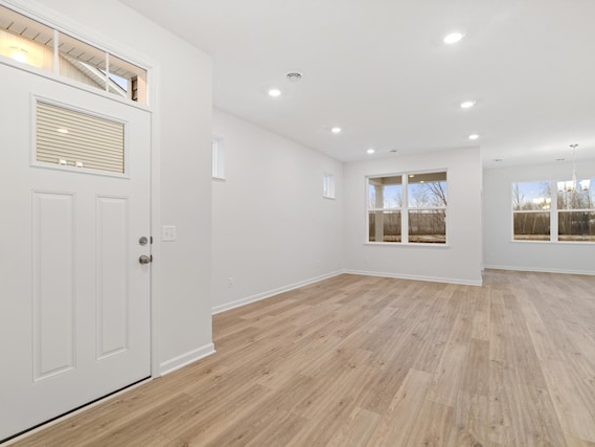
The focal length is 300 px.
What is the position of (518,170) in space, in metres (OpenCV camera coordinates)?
(5.70, -1.38, 8.00)

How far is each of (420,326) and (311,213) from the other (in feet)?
10.3

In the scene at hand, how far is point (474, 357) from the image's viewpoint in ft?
8.96

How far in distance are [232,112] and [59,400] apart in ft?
11.8

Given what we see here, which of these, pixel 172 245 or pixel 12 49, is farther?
pixel 172 245

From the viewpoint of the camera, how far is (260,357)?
8.67ft

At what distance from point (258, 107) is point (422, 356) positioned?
11.2 ft

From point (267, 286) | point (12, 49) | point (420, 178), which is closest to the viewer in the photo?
point (12, 49)

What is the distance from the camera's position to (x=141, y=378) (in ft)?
7.10

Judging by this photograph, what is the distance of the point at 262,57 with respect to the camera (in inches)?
110

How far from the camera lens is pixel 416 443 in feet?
5.40

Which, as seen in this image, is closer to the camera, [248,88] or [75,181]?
[75,181]

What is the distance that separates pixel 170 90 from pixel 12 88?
39.9 inches

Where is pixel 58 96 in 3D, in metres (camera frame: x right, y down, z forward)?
(-1.44, -0.76, 1.75)

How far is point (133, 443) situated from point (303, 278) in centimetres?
440

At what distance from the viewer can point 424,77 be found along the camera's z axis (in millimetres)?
3195

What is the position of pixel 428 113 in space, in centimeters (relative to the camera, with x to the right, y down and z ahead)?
(180, -152, 424)

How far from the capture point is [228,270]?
417 centimetres

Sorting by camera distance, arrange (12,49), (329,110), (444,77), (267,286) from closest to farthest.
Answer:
(12,49) → (444,77) → (329,110) → (267,286)

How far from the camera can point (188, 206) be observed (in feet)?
8.23

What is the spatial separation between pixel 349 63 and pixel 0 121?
8.78ft

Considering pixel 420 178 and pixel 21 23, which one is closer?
pixel 21 23

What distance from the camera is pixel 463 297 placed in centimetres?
500
